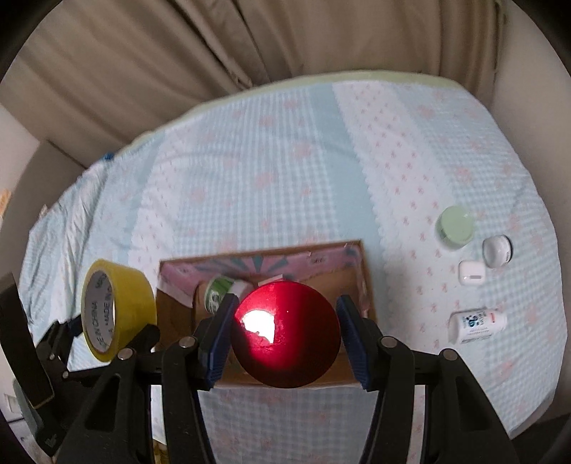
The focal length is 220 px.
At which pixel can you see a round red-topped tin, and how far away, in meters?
(286, 328), 0.092 meters

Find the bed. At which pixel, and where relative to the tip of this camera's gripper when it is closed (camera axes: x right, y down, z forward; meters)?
(286, 161), offset (0.001, -0.214, 0.319)

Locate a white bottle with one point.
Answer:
(477, 325)

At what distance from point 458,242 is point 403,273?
10.9cm

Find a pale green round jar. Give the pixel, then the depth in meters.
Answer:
(457, 227), 0.272 meters

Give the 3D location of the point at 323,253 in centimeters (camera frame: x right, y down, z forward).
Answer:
(5.0, 1.3, 28.1)

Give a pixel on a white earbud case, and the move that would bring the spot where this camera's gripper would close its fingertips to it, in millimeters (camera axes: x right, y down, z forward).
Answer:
(472, 272), offset (308, 11, 132)

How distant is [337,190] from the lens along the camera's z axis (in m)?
0.40

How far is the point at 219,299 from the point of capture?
0.31 metres

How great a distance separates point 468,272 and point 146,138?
1.09 m

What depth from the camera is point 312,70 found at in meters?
0.58

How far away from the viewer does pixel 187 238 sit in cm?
44.8

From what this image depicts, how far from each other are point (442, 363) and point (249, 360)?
0.08 meters

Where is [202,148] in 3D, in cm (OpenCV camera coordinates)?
(-23.3, -26.9, 54.6)

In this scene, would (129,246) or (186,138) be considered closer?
(129,246)

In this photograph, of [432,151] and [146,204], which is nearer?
[432,151]

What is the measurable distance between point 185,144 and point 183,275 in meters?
0.45

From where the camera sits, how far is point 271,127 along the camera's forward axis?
0.50 metres

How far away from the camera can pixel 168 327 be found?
12.08 inches

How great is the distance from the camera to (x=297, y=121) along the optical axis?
485mm

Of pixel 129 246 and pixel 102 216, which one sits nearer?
pixel 129 246

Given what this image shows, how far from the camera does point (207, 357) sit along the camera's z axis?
2.72 inches
